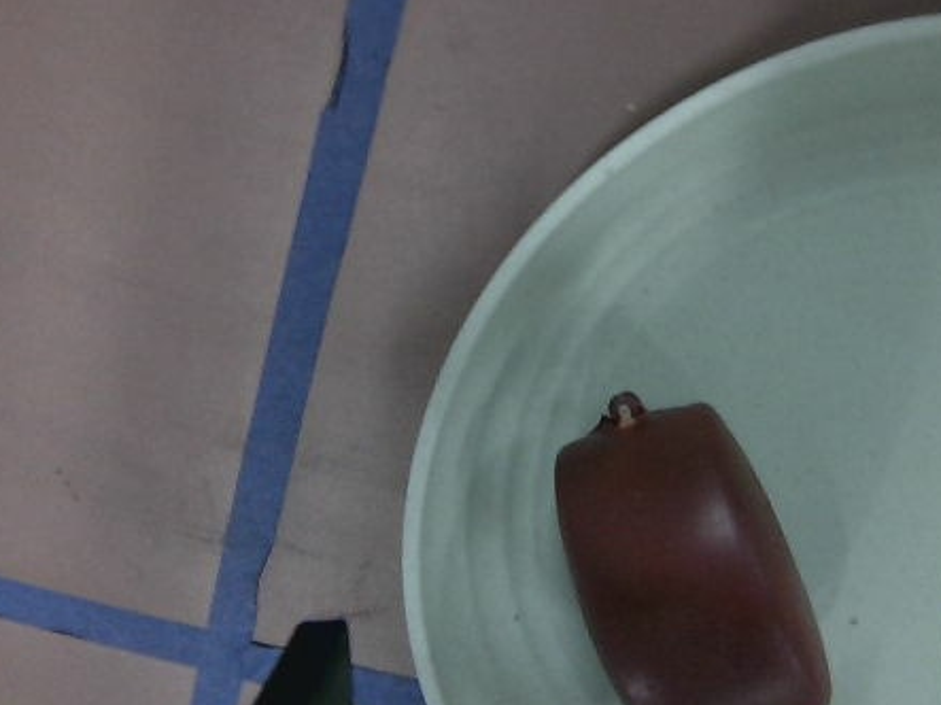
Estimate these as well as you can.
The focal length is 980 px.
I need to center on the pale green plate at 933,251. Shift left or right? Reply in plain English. For alignment with the pale green plate at 933,251, the direction of travel is right.
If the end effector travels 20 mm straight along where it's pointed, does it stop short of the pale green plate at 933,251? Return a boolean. true
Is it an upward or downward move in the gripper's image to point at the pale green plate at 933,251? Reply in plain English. Aiming the end effector at the pale green plate at 933,251 requires, in the camera image, a move up.
